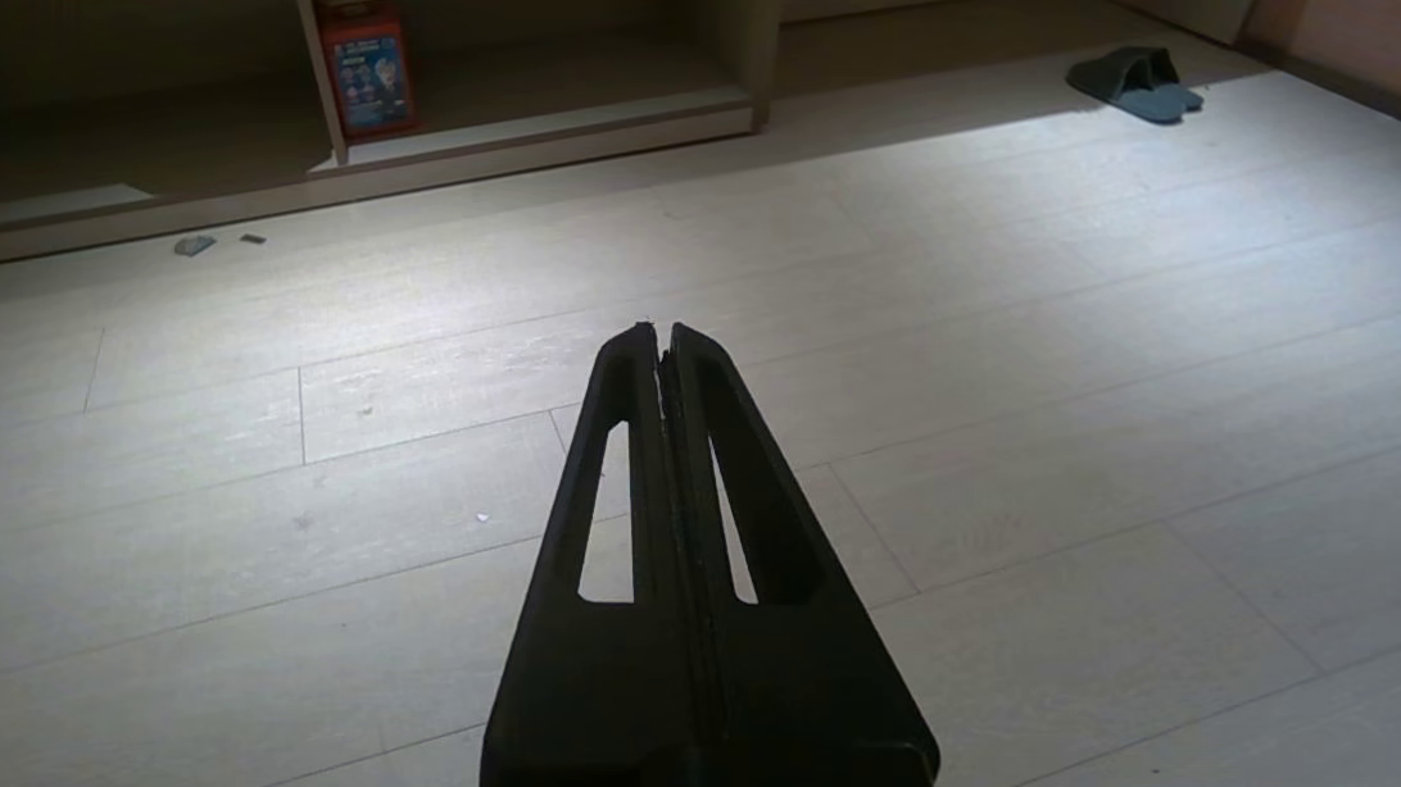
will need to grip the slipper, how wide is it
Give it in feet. ~0.7 feet.
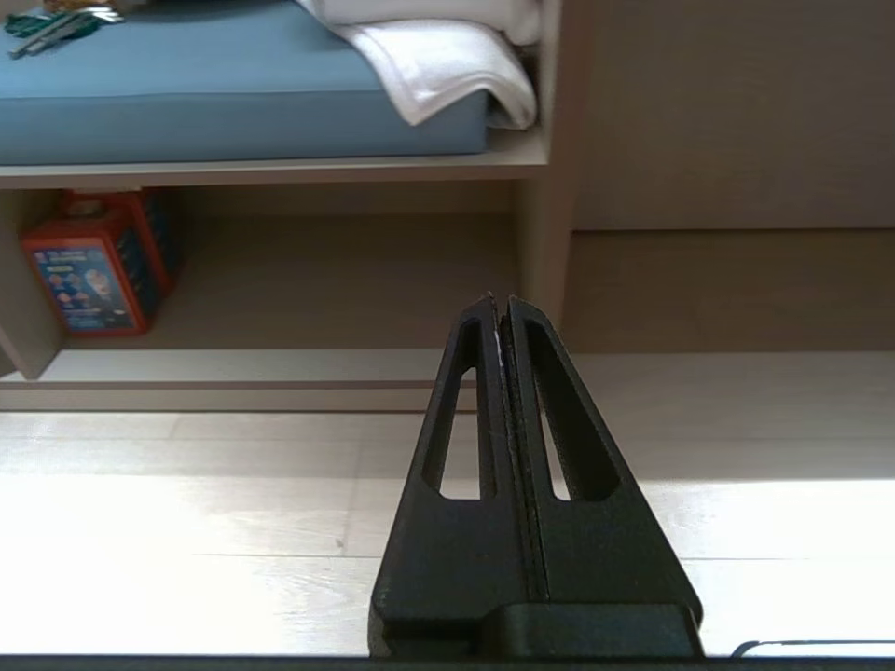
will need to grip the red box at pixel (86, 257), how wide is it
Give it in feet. ~0.5 feet.
